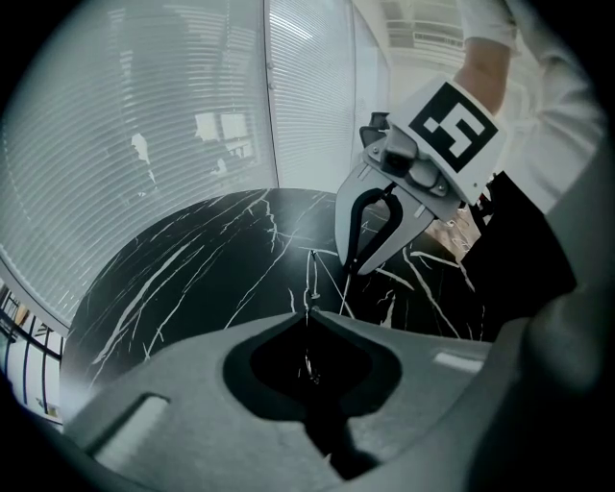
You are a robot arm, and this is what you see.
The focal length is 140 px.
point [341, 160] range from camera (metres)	1.122
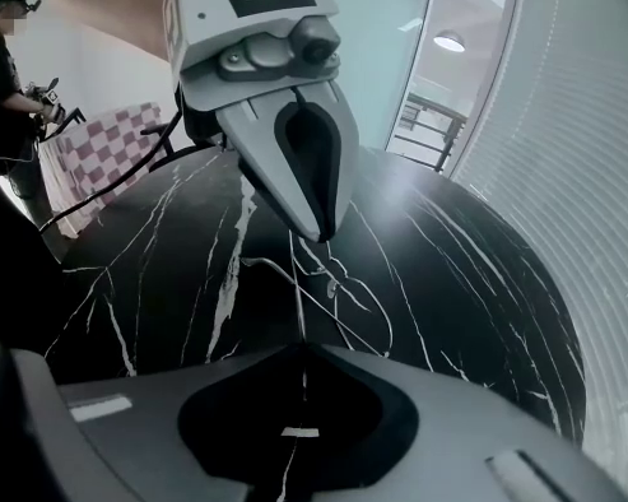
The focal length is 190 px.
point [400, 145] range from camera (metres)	1.805
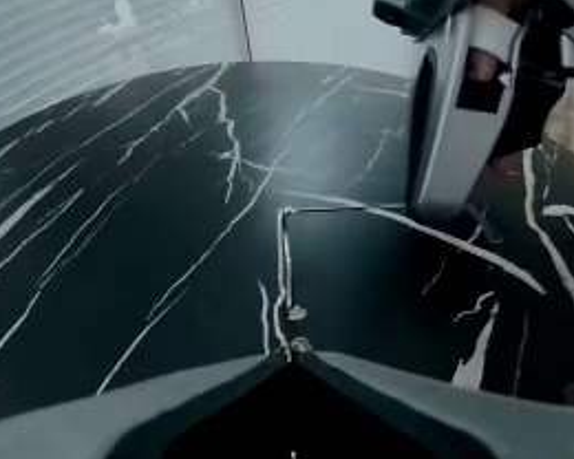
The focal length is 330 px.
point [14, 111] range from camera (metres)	0.400
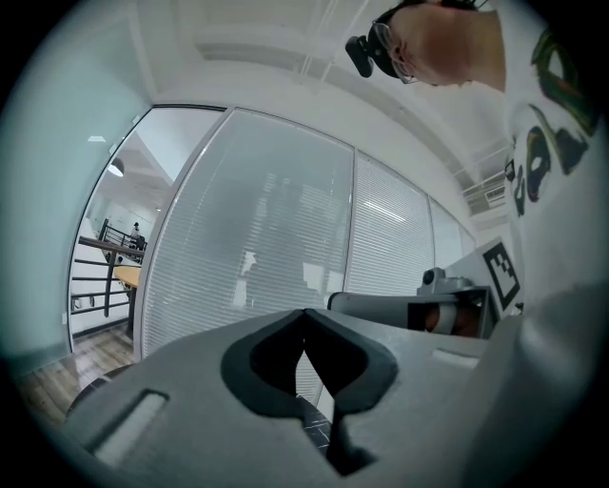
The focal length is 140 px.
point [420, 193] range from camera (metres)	1.319
